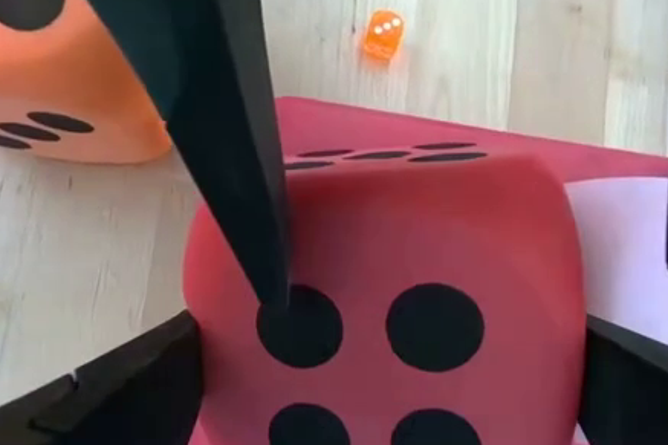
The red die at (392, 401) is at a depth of 10.2 cm.
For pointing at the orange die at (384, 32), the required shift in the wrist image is up.
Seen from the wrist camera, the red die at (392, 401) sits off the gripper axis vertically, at 1.0 cm down.
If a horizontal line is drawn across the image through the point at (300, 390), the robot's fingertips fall above it.
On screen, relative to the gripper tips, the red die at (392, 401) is lower.
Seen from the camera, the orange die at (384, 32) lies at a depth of 20.6 cm.
